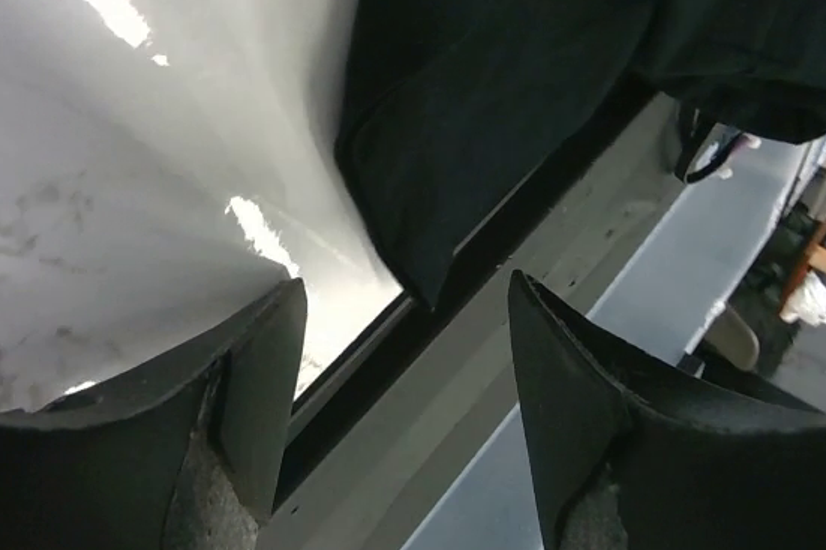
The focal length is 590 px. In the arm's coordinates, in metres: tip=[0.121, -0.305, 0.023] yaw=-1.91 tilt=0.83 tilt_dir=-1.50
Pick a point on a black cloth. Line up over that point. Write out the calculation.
Black cloth: at (504, 68)
Spot straight below the gripper: (345, 252)
Offset right in the image ≈ 0.056 m
Offset up in the image ≈ 0.040 m
Image right, in the arm's axes = (cos(yaw), sin(yaw)) = (cos(-1.91), sin(-1.91)) = (-0.333, -0.943)
Image up, in the arm's axes = (-sin(yaw), cos(yaw)) = (0.943, -0.333)
Move = offset right × image right + offset up × image up = 0.056 × (-0.333, -0.943) + 0.040 × (0.943, -0.333) = (0.019, -0.066) m
Target = tip + move = (0.121, -0.305) + (0.019, -0.066) = (0.140, -0.371) m
Distance to move = √(0.019² + (-0.066)²) = 0.069 m
Lined up already (within 0.02 m)? 0.069 ≥ 0.02, so no
